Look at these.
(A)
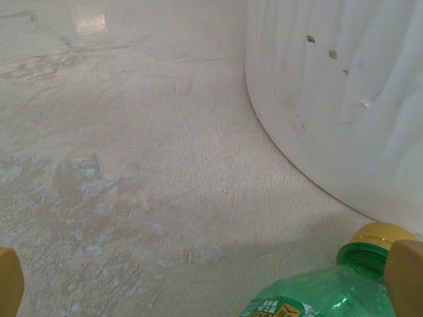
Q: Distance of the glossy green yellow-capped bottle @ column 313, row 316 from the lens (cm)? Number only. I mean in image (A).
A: 10.4
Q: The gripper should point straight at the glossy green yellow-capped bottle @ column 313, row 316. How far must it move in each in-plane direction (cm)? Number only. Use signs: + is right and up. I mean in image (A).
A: [3.3, -2.2]
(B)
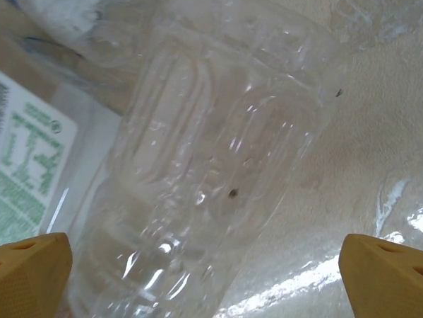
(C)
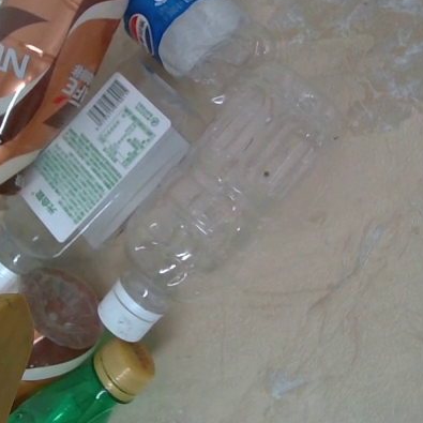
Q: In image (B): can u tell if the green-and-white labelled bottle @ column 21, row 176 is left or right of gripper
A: left
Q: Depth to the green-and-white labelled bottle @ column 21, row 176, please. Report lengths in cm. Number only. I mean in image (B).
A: 11.8
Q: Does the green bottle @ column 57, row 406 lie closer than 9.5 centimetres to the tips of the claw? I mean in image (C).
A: no
